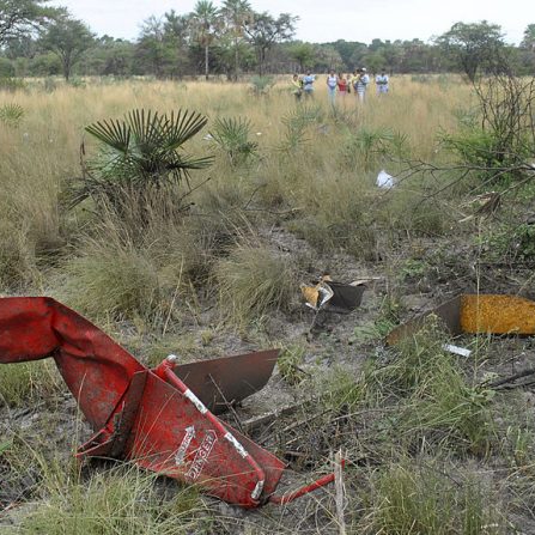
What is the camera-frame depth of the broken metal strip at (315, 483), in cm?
235.9
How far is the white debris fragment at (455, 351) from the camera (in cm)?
338.9
